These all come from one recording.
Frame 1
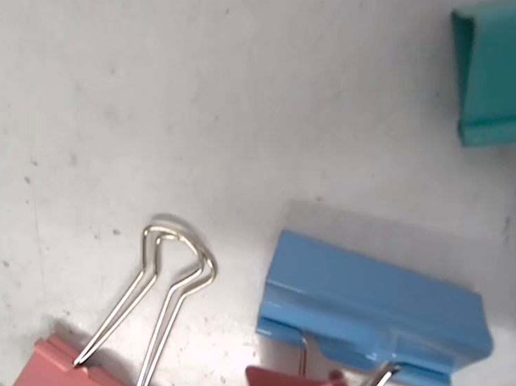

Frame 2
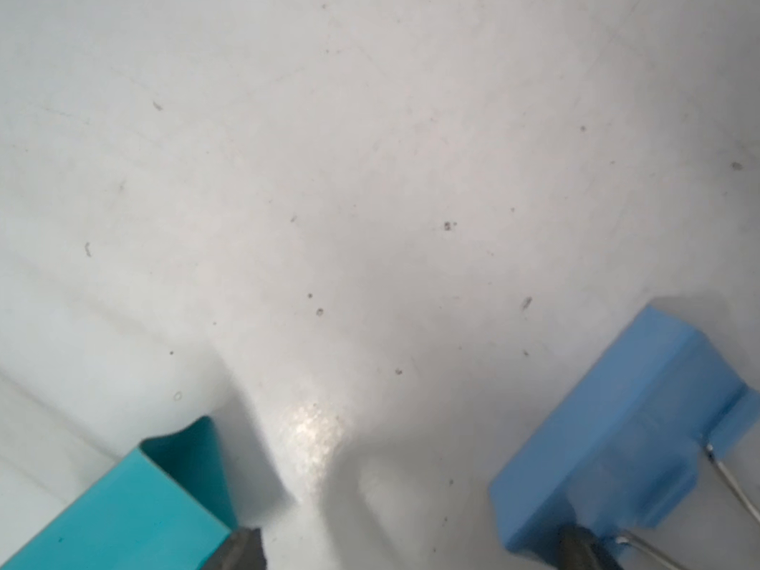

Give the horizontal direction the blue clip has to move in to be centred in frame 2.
left
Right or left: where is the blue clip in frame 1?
right
